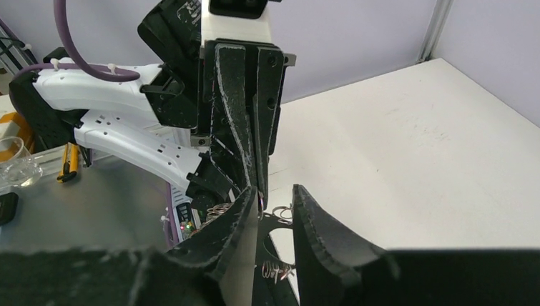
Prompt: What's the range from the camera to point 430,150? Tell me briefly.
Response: I'd say 70.1 cm.

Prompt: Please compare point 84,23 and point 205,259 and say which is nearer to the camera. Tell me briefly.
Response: Point 205,259 is closer.

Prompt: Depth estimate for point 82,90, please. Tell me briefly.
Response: About 40.4 cm from the camera.

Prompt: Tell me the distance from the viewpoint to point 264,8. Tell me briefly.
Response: About 24.2 cm.

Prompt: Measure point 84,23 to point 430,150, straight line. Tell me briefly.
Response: About 78.3 cm, straight-line.

